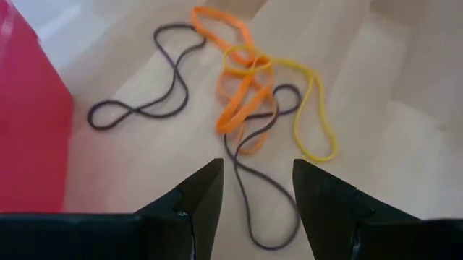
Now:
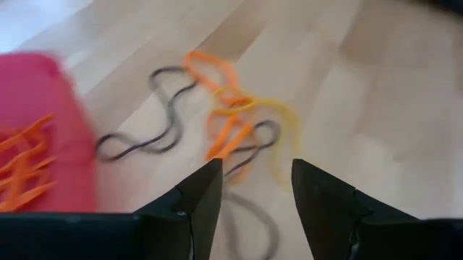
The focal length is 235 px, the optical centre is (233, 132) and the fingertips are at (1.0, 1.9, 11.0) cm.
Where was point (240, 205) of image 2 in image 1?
[257, 177]
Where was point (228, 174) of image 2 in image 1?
[242, 143]
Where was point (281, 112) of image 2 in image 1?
[305, 73]
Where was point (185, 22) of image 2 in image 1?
out of view
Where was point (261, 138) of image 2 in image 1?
[280, 103]
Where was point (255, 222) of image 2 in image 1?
[275, 194]
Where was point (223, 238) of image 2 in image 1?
[237, 214]
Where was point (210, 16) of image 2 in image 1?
out of view
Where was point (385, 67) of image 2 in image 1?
[424, 26]
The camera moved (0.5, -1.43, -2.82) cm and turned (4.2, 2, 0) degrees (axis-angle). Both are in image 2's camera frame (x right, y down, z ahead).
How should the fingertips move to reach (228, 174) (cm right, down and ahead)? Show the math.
Same point in image 1: (242, 143)
Lens distortion: small
Without the rotation = (242, 143) rotated by (-4.2, -2, 0) degrees = (234, 160)
Disparity in y = 160 - 174 = -14 px
Pixels from centre = 160 - 132 = 28 px
Depth = (focal length · move down - pixels from centre · move ahead) / disparity = (235 · (-1.43) - 28 · (-2.82)) / (-14) = (-336.05 - (-78.96)) / (-14) = -257.09 / (-14) = 18.4 cm
Right of the camera = (x - centre x) · depth / focal length = (228 - 233) · 18.4 / 235 = -0.4 cm
Down from the camera = (y - centre y) · depth / focal length = (174 - 132) · 18.4 / 235 = 3.3 cm
Offset = (right, down, depth) - fingertips = (-0.4, 3.3, 18.4) - (1.0, 1.9, 11.0) = (-1.4, 1.4, 7.4) cm
Between the fingers? no
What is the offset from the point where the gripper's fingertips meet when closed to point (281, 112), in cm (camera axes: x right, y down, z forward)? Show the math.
Same point in image 1: (305, 73)
Lens distortion: small
Without the rotation = (305, 73) rotated by (-4.2, -2, 0) degrees = (295, 92)
Disparity in y = 92 - 112 = -20 px
Pixels from centre = 92 - 132 = -40 px
Depth = (focal length · move down - pixels from centre · move ahead) / disparity = (235 · (-1.43) - (-40) · (-2.82)) / (-20) = (-336.05 - 112.8) / (-20) = -448.85 / (-20) = 22.4 cm
Right of the camera = (x - centre x) · depth / focal length = (281 - 233) · 22.4 / 235 = 4.6 cm
Down from the camera = (y - centre y) · depth / focal length = (112 - 132) · 22.4 / 235 = -1.9 cm
Offset = (right, down, depth) - fingertips = (4.6, -1.9, 22.4) - (1.0, 1.9, 11.0) = (3.6, -3.8, 11.4) cm
Between the fingers? no
